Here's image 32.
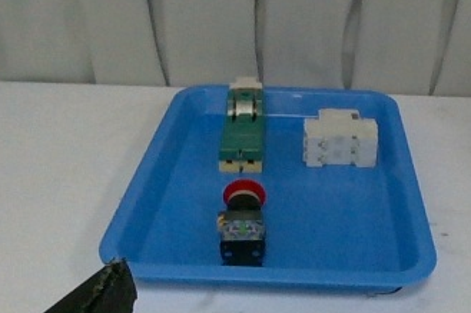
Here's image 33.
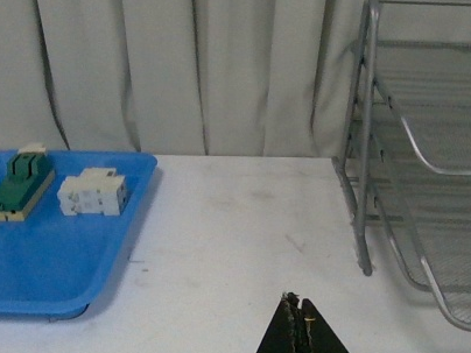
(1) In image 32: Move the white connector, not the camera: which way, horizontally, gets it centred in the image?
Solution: left
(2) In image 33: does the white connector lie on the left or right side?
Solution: left
